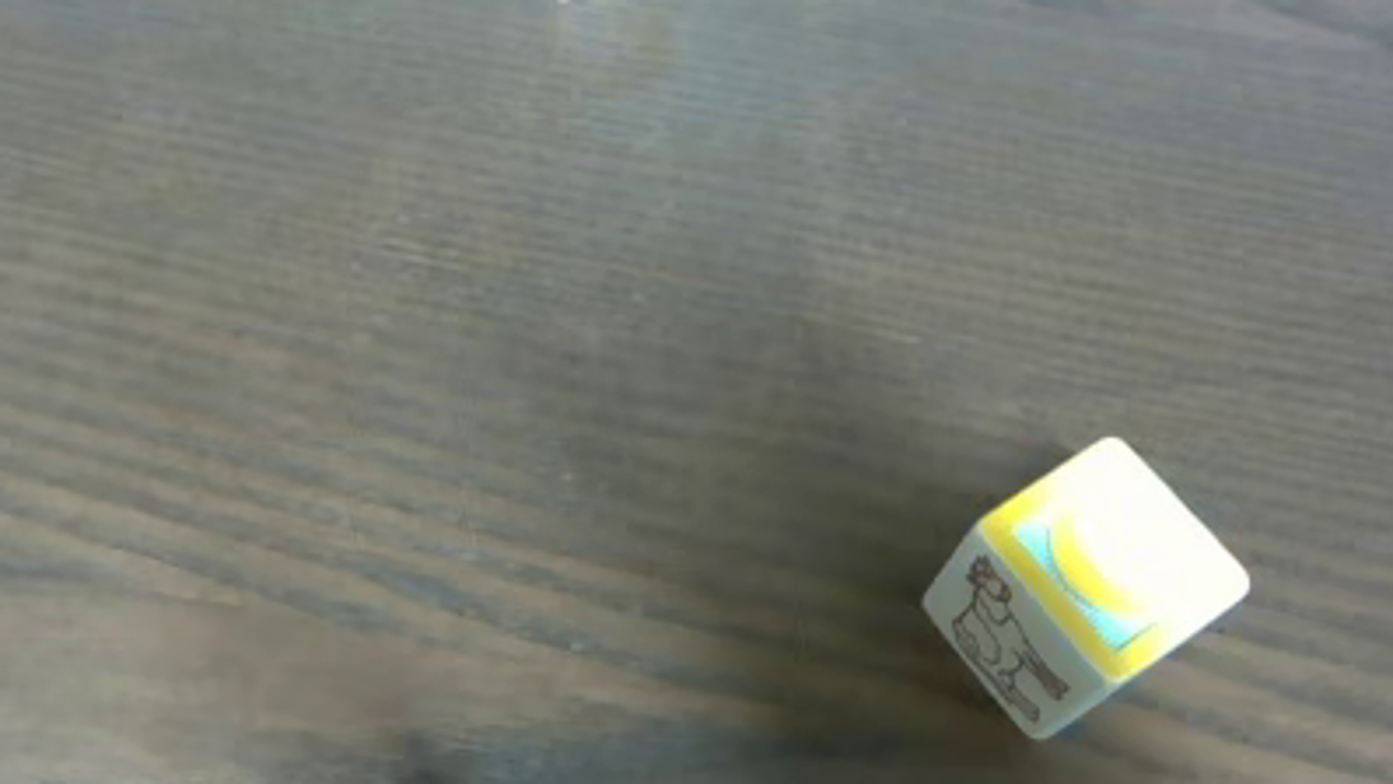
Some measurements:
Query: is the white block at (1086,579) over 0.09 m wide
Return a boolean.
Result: false
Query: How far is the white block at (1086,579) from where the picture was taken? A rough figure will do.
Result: about 0.16 m
